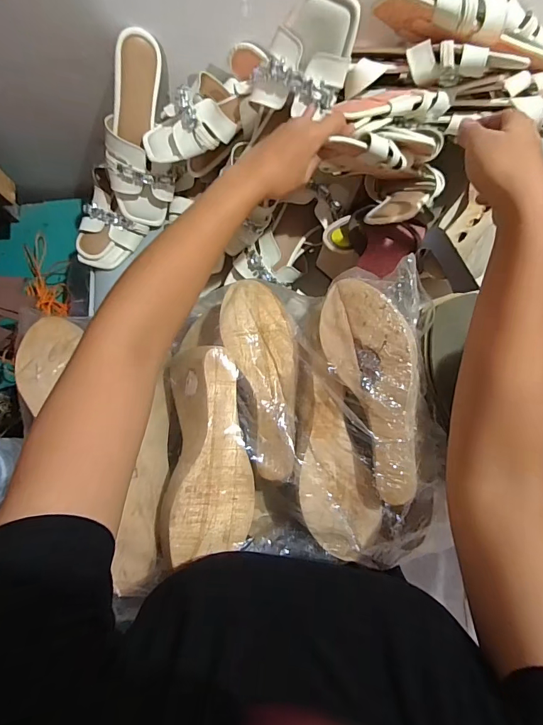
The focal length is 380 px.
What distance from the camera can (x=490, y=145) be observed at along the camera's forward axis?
0.960 ft

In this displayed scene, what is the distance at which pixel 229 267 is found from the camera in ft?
1.946

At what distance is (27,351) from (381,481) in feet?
1.207

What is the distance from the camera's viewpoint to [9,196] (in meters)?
0.665

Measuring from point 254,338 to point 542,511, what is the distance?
0.270 metres

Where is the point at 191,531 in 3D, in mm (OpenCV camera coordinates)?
(-66, 141, 321)

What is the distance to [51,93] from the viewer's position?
0.584 m

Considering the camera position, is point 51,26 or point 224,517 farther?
point 51,26

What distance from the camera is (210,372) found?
353 millimetres

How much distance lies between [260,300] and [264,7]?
37.5cm

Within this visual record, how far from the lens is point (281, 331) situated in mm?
389

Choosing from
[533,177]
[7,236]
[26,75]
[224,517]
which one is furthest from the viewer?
[7,236]

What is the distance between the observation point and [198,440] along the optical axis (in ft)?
1.128

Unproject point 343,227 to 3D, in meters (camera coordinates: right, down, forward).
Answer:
(0.097, -0.183, 0.521)

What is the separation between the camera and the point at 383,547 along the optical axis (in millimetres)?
367

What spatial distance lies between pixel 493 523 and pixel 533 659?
0.075 meters

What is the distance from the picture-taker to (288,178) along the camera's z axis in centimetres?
39.5

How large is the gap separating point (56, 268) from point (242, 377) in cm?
58.8

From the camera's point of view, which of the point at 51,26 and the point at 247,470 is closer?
the point at 247,470

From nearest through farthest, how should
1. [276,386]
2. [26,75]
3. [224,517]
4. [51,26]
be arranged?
[224,517]
[276,386]
[51,26]
[26,75]

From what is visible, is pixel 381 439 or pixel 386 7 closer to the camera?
pixel 381 439

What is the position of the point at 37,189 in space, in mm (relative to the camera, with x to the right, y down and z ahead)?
(-486, -358, 799)

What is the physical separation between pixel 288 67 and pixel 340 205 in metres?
0.186
